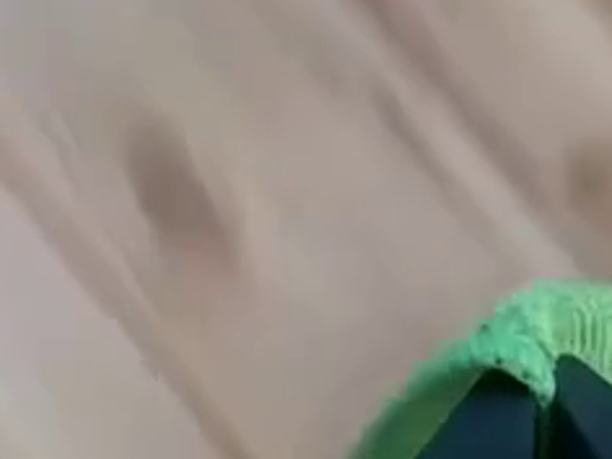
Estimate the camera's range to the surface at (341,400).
201mm.

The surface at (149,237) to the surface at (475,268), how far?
Roughly 81mm in a straight line.

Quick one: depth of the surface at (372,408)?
It's 199mm away.

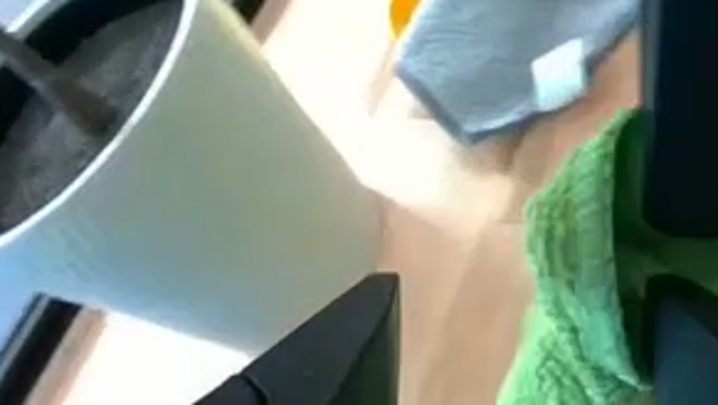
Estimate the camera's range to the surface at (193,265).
287mm.

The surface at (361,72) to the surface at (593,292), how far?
Roughly 336mm in a straight line.

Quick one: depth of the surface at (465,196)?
It's 344mm away.

